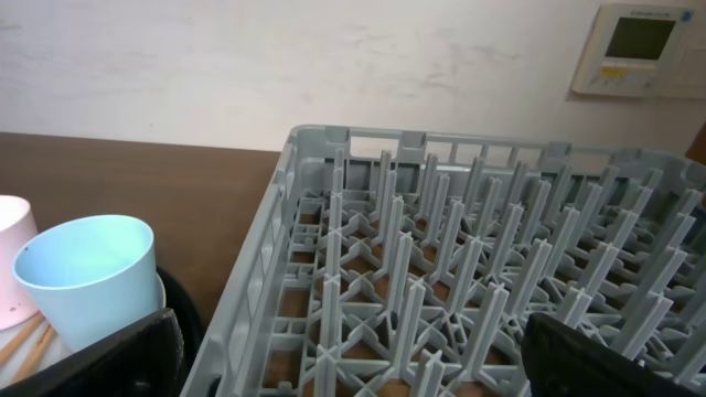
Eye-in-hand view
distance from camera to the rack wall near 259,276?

24.0 centimetres

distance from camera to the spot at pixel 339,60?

55.1 centimetres

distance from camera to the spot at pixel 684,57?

53.0 centimetres

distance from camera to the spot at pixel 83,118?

60.8 centimetres

